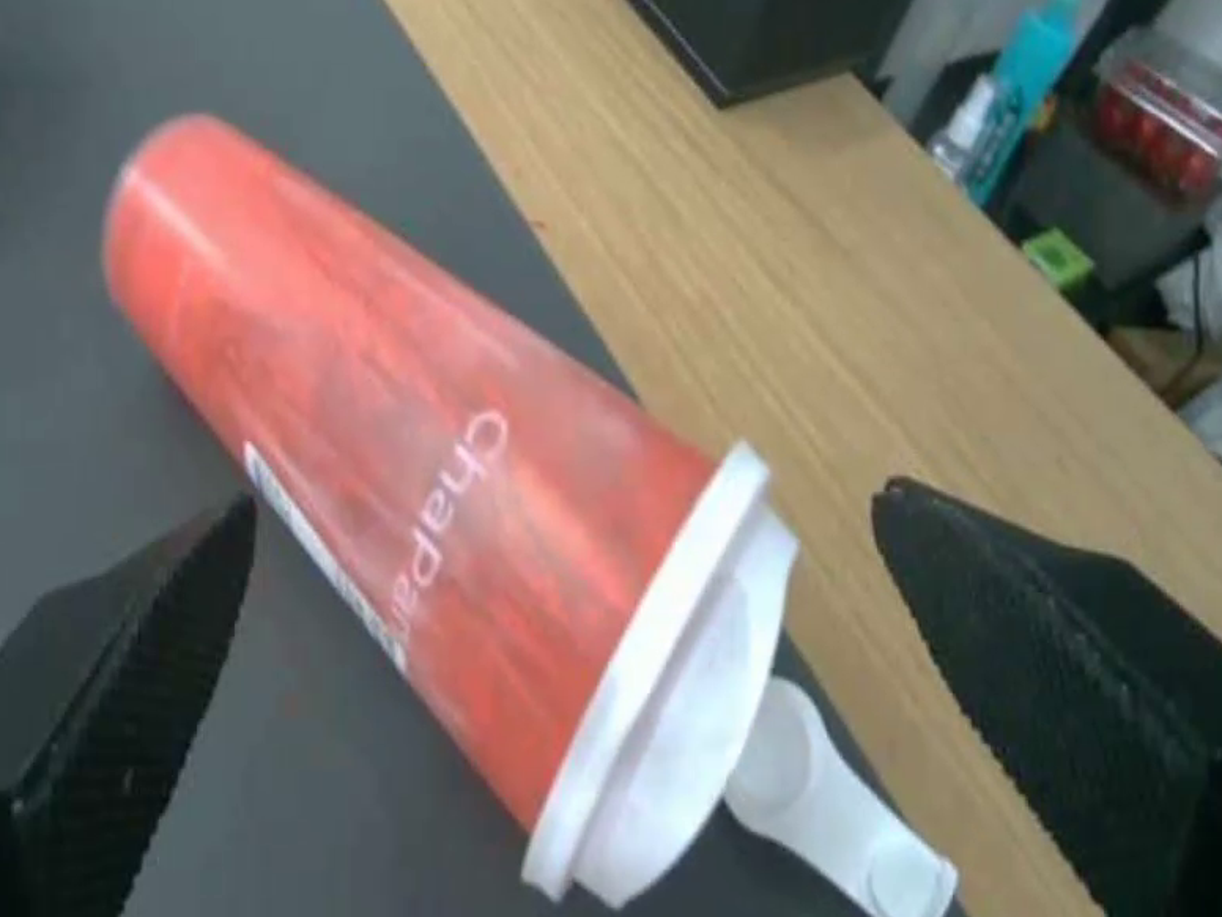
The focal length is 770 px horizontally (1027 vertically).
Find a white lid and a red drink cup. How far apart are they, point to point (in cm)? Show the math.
White lid: pixel (659, 741), depth ≈ 15.0 cm
Red drink cup: pixel (570, 580), depth ≈ 15.4 cm
Gap across the image ≈ 2.8 cm
Depth gap = 15.4 − 15.0 = 0.4 cm
Total distance = √(gap across the image² + depth gap²) = √(2.8² + 0.4²) = 2.8 cm
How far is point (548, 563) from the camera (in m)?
0.16
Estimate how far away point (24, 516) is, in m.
0.22
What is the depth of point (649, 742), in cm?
15.0
